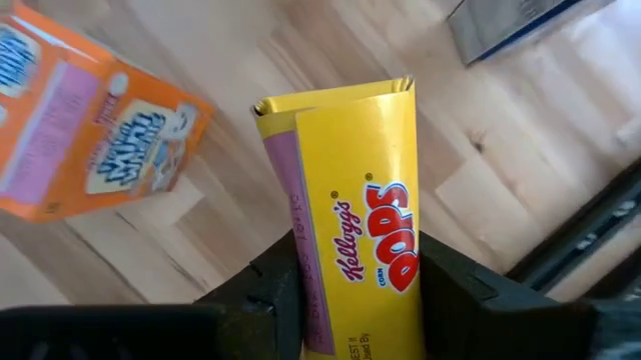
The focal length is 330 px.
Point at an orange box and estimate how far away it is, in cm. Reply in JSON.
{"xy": [101, 125], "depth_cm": 13.2}
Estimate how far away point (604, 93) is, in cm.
24.7
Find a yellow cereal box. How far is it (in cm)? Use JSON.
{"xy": [337, 131], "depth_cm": 7.1}
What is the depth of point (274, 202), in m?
0.246
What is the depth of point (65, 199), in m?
0.134
